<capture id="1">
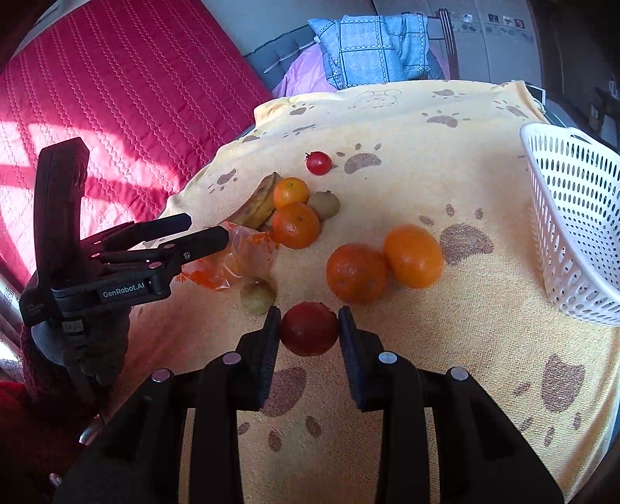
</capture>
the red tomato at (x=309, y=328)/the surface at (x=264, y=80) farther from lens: the surface at (x=264, y=80)
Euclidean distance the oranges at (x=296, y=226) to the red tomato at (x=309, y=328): 98 mm
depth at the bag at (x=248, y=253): 177 mm
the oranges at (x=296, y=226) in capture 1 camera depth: 187 mm
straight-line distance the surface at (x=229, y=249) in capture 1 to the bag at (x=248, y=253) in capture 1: 15 mm
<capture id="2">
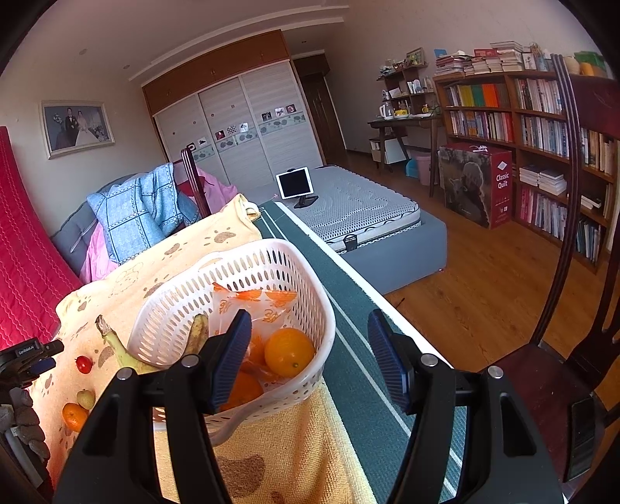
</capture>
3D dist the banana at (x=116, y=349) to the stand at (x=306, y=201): 1472 mm
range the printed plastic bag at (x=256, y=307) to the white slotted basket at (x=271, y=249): 64 mm
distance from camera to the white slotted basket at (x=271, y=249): 224 mm
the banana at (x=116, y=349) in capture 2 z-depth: 121 mm
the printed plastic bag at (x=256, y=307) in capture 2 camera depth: 181 mm
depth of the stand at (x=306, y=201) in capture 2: 1528 mm
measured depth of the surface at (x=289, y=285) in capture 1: 184 mm
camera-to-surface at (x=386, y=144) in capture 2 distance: 2863 mm
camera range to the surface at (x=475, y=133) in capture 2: 1407 mm
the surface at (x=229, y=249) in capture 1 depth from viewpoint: 174 mm
